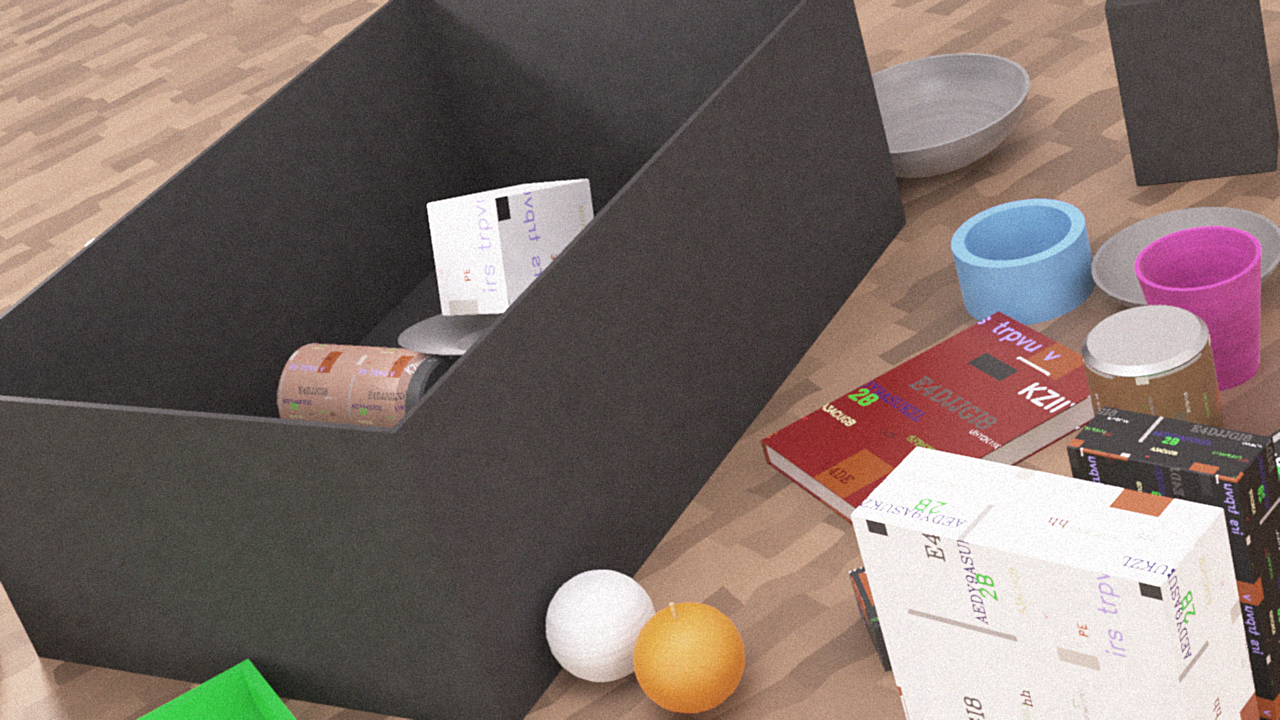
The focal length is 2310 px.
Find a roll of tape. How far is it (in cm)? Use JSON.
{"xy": [1028, 278], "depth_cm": 159.4}
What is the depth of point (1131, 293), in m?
1.600
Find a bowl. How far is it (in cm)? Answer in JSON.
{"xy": [948, 109], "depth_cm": 191.3}
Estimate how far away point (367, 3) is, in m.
2.556
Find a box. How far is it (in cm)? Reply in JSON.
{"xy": [502, 241], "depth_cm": 167.9}
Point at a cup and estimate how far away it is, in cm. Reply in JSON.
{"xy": [1215, 302], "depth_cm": 143.8}
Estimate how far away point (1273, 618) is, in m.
1.160
